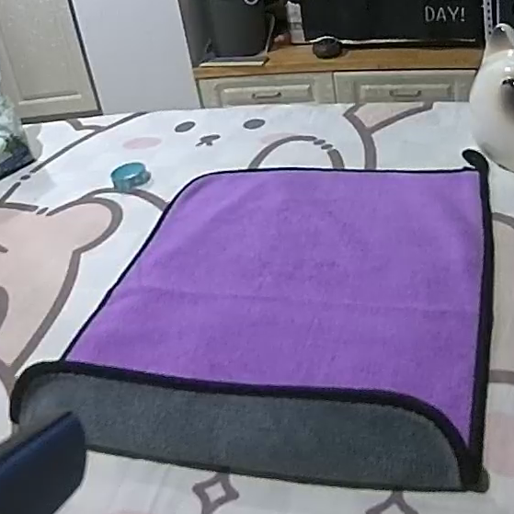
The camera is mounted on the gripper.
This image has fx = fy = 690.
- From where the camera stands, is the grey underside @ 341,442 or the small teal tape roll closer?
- Should be the grey underside.
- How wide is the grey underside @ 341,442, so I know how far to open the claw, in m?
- About 0.046 m across.
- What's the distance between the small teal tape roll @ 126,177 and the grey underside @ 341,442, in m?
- I'd say 0.428 m.
